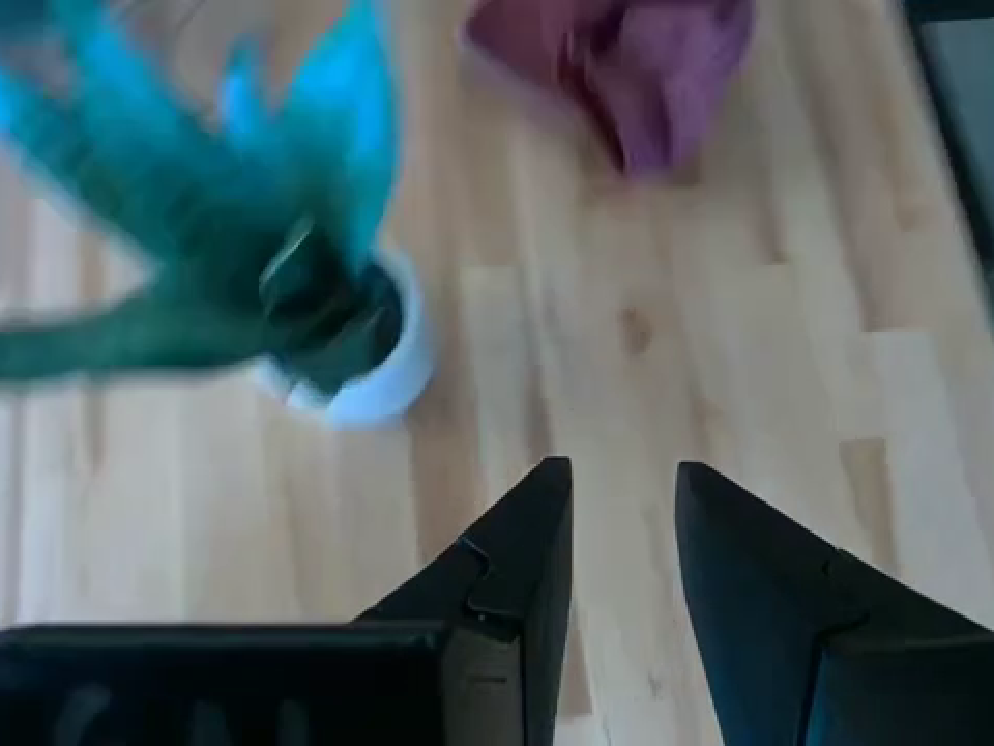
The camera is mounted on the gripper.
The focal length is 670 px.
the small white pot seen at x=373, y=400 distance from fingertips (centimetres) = 30.4
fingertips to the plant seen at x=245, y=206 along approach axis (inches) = 7.0
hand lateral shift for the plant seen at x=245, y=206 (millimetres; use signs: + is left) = 145
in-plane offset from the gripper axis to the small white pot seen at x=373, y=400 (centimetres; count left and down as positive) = (12.9, 8.8)
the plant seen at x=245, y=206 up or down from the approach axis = up
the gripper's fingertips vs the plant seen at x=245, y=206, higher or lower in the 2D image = lower
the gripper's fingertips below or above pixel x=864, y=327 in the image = below
